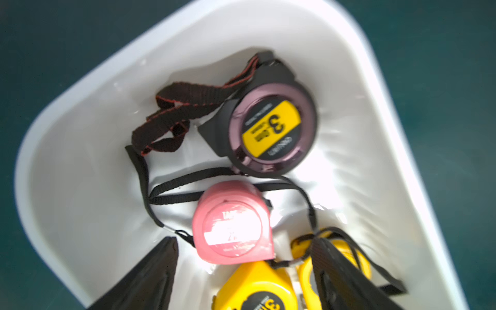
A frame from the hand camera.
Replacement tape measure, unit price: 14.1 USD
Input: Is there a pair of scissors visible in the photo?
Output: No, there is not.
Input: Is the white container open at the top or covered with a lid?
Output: Open at the top.
Input: Checking: how far is the black tape measure near (271, 128) from my camera right now?
Output: 9.6 cm
Input: I need the distance between the fingertips and the pink tape measure near (232, 224).
Output: 2.4 cm
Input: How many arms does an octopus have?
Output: An octopus has eight arms.
Input: How should the TCP move, along its own three axes, to reach the storage box near (54, 139)?
Output: Left: 8.3 cm / up: 5.8 cm / forward: 0.7 cm
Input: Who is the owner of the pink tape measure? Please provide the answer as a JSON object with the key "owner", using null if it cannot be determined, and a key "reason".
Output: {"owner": null, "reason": "The owner cannot be determined from the photo."}
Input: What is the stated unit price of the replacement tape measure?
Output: 14.1 USD
Input: Hey, is the hand aimed at the black tape measure near (271, 128) to within about 2 cm? Reply YES or NO.
Output: NO
